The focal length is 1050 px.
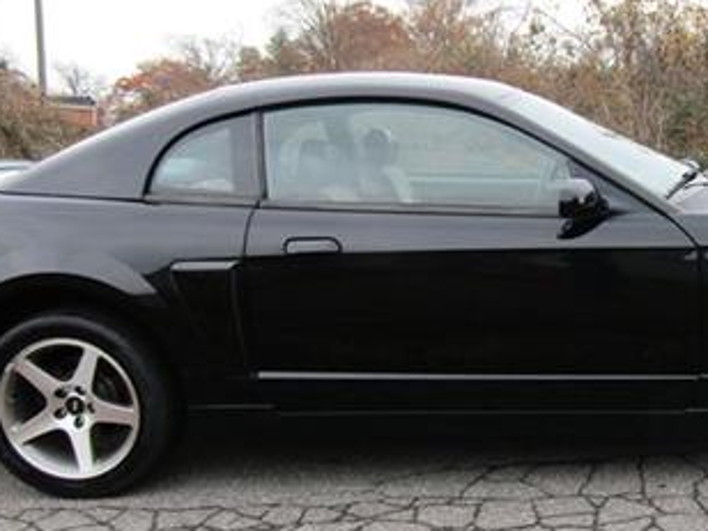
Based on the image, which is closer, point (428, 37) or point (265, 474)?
point (265, 474)

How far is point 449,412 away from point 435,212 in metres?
0.71

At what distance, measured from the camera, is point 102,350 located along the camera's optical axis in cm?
394

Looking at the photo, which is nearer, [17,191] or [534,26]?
[17,191]

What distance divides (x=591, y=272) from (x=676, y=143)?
9.17 m

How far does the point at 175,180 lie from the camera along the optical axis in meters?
3.98

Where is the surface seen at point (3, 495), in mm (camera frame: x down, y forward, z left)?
(877, 4162, 1315)

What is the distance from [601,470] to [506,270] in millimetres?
898

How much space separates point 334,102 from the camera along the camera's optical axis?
154 inches

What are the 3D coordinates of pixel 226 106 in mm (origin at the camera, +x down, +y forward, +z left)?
(-580, 4009, 458)

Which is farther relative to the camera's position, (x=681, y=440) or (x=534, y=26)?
(x=534, y=26)

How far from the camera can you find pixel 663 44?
1188cm

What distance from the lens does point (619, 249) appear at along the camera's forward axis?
11.5 feet

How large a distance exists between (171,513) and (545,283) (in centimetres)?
156

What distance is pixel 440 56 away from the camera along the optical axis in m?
14.3

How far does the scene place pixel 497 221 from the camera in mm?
3623

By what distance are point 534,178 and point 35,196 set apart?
183cm

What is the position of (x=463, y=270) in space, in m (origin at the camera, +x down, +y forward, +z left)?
(0.02, 3.61, -0.38)

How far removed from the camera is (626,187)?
3.59 meters

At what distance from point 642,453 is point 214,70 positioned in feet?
140

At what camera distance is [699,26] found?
11.7 m

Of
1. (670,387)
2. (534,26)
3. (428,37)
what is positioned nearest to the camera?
(670,387)

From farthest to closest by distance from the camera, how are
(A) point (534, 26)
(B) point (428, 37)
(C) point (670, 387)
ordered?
(B) point (428, 37), (A) point (534, 26), (C) point (670, 387)
